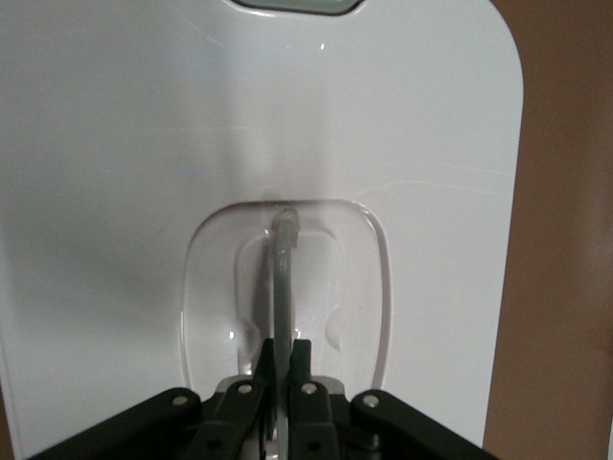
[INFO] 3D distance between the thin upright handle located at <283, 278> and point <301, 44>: 9.4 centimetres
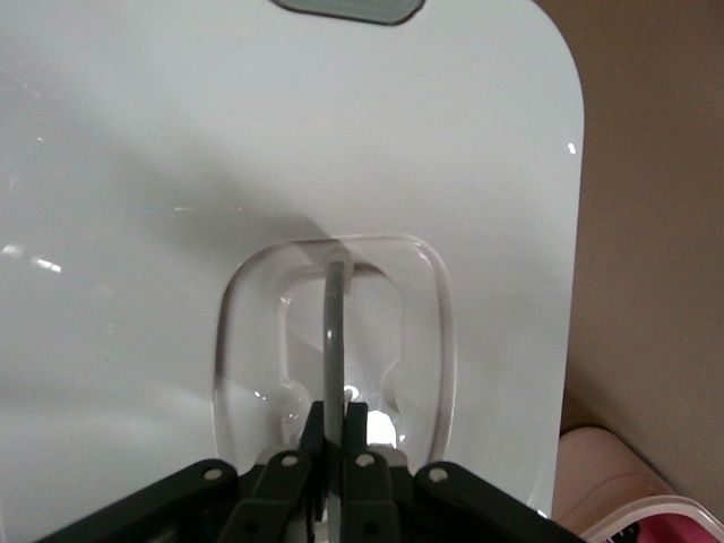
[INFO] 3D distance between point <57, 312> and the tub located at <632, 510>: 46.0 centimetres
